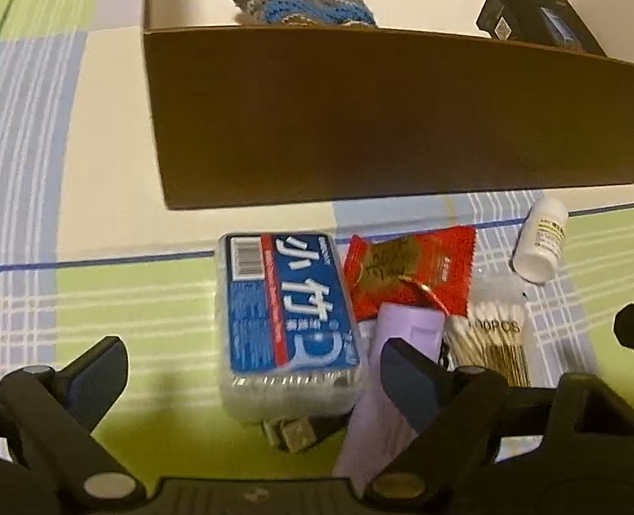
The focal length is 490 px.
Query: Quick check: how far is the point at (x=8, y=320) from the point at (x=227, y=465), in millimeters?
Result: 128 millimeters
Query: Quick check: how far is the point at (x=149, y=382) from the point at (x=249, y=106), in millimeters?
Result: 131 millimeters
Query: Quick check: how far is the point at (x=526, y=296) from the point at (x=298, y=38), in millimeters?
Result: 195 millimeters
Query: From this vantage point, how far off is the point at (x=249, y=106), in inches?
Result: 7.2 inches
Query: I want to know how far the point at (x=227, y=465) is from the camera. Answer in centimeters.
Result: 20.5 centimeters
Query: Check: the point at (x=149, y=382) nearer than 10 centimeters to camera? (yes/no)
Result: no
